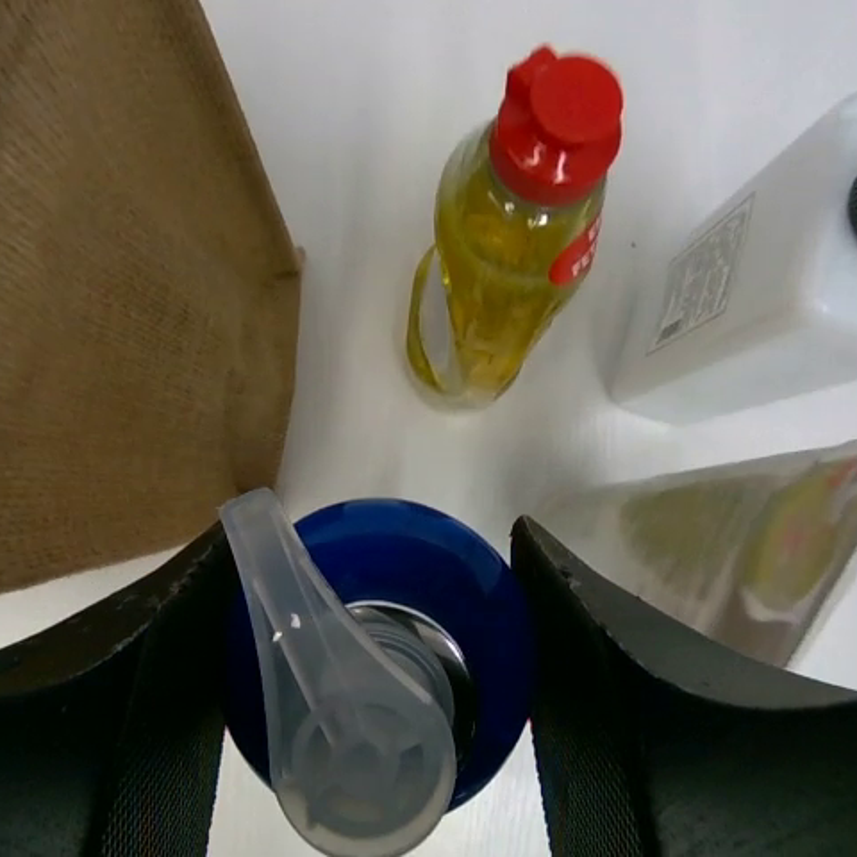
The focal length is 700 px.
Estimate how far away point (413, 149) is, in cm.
36.4
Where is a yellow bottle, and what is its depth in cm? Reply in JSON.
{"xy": [507, 259], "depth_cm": 19.0}
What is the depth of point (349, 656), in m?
0.09
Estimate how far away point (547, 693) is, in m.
0.11
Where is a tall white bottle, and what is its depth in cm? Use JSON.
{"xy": [816, 284], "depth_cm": 19.3}
